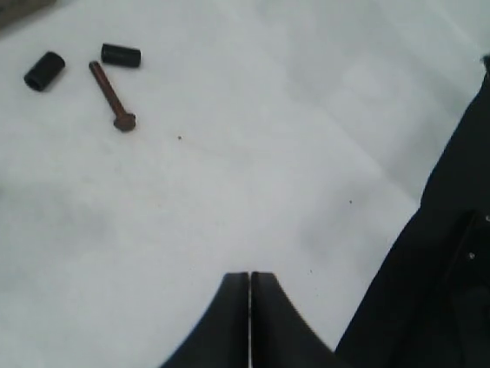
wondering how long the sleeves is
Tell me briefly.

The estimated length of the sleeves is 36 millimeters.

